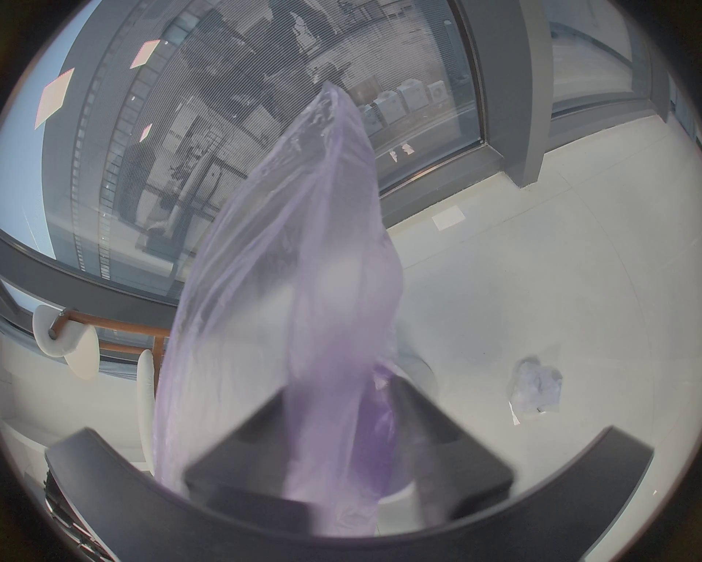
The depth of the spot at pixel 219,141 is 0.30 m.
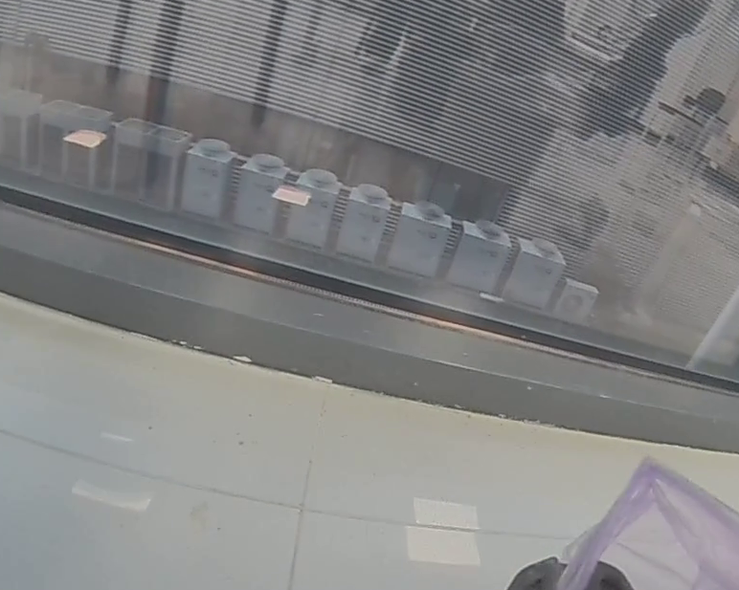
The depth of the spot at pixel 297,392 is 0.45 m.
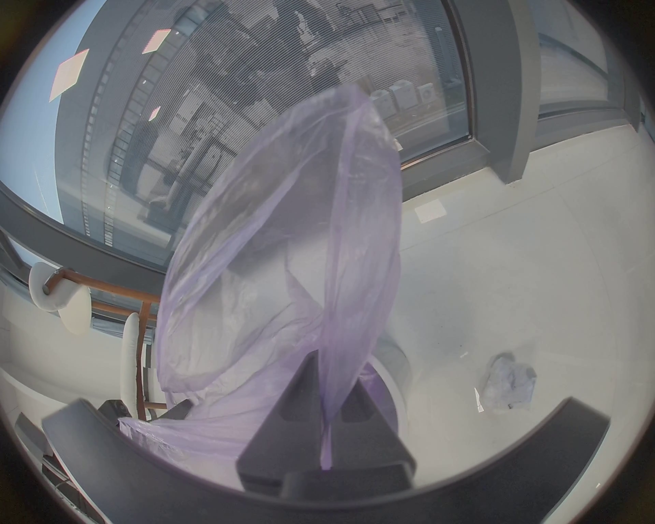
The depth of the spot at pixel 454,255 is 0.35 m.
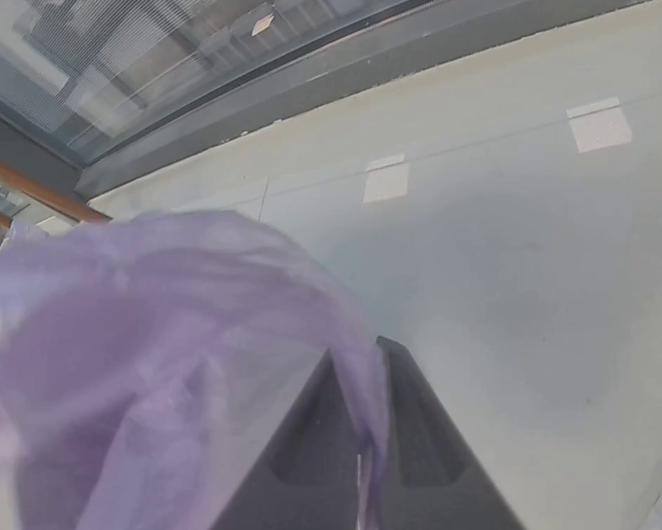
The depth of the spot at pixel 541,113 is 0.30 m.
